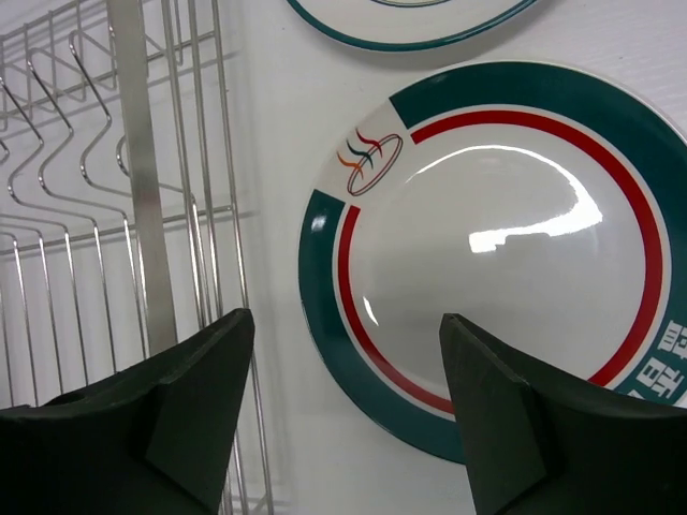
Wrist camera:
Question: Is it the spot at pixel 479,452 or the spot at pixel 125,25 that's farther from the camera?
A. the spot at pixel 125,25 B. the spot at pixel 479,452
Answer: A

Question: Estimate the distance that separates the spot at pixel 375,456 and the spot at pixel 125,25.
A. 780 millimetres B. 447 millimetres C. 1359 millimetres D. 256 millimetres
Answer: D

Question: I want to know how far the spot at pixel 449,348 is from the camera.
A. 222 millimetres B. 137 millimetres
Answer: B

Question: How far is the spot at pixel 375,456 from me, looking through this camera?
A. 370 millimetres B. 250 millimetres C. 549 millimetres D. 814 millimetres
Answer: B

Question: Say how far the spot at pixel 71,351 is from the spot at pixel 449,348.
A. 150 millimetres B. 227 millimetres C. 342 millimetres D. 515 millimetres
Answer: C

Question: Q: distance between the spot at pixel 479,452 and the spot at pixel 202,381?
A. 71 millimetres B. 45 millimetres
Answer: A

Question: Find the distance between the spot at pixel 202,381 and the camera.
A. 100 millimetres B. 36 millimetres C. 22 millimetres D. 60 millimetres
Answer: A

